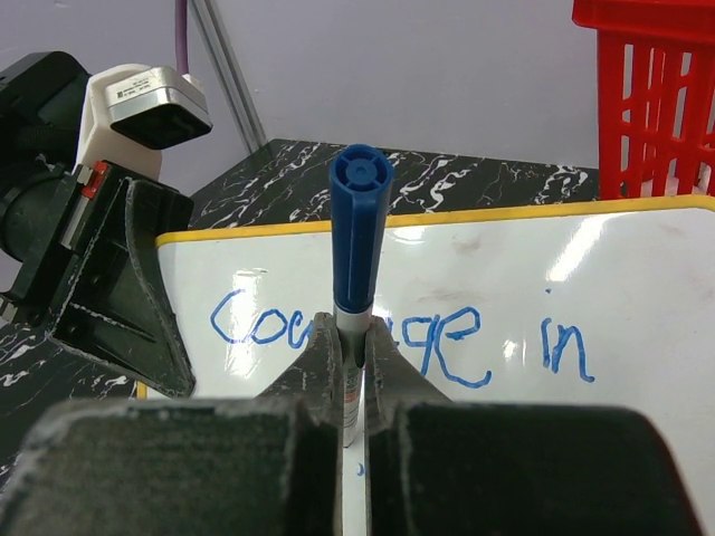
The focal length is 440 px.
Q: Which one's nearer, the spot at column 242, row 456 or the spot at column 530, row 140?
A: The spot at column 242, row 456.
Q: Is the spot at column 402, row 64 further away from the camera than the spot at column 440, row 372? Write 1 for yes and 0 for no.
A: 1
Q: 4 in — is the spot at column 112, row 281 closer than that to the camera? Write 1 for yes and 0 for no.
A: 0
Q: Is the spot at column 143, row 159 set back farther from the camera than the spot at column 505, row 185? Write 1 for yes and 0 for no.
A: 0
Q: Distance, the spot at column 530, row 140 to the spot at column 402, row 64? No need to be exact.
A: 8 in.
